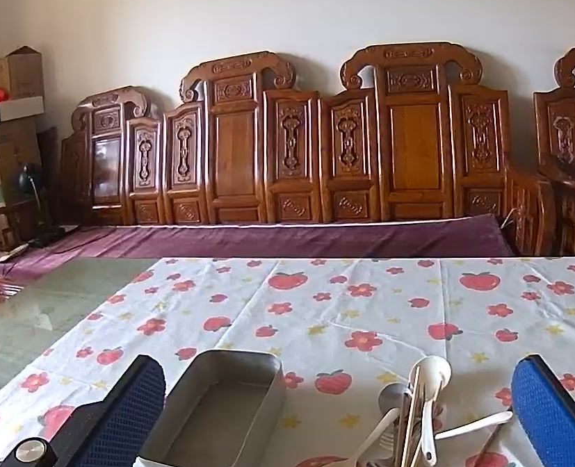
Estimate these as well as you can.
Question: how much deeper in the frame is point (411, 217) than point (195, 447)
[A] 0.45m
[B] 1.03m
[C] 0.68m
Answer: [B]

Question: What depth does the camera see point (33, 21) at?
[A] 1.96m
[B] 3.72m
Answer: [A]

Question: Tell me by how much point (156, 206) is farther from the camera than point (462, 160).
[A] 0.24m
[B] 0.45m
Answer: [B]

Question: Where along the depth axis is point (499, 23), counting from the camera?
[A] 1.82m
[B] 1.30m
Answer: [B]

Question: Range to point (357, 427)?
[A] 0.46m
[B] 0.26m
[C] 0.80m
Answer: [A]

